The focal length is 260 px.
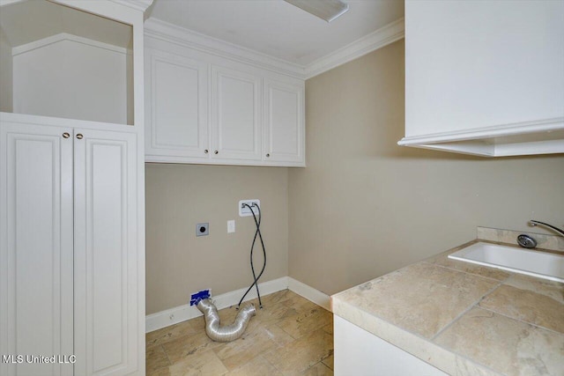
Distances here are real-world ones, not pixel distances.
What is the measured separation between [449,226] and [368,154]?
31.7 inches

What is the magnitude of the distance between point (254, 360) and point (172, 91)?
203cm

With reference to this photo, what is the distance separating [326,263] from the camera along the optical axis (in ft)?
8.53

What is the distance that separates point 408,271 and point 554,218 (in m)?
0.88

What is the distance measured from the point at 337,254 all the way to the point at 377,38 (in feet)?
6.06

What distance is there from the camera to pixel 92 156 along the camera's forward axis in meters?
1.42

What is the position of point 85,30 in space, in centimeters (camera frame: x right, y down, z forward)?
(-120, -96, 162)

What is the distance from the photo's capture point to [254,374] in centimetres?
173

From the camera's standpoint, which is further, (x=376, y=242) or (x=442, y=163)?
(x=376, y=242)

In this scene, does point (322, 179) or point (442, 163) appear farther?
point (322, 179)

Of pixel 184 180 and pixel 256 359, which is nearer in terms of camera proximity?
pixel 256 359

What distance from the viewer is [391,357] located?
72 cm

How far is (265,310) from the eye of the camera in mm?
2553

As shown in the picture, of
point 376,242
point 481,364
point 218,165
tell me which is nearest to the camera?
point 481,364

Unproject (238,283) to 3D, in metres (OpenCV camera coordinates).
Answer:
(-0.45, 0.97, 2.71)

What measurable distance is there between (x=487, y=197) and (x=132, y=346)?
224 cm

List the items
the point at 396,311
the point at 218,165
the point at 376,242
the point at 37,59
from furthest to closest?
the point at 218,165 > the point at 376,242 > the point at 37,59 > the point at 396,311

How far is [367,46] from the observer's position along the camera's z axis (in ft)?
6.98

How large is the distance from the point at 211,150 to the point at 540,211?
209 cm

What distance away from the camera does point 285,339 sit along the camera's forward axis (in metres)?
2.10

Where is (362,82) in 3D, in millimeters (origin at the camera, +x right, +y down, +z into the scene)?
(679, -890, 2230)

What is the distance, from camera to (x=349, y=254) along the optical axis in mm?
2377

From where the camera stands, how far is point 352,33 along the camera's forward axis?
2047 mm
